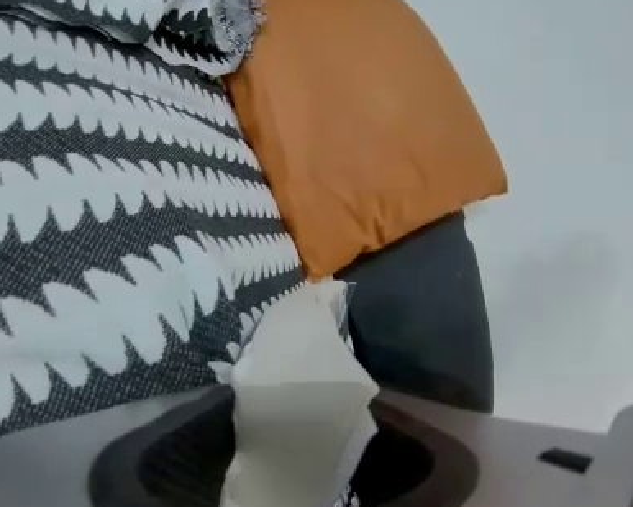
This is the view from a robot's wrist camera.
Input: Let me check the distance from the spot at column 420, row 269 to the spot at column 415, row 233. Give it in cm. Answer in a sentence.
Output: It comes to 6.4 cm.
Input: Depth check: is the spot at column 236, row 133 in front of the spot at column 492, row 342 from the camera's point of view? Return a boolean.
Output: True
Input: Straight-line distance, the spot at column 464, row 91 to the orange cushion @ column 355, row 114, in cm? Tell me briefly.
Output: Roughly 17.7 cm.
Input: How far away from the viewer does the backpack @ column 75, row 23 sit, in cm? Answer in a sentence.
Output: I don't see a backpack.
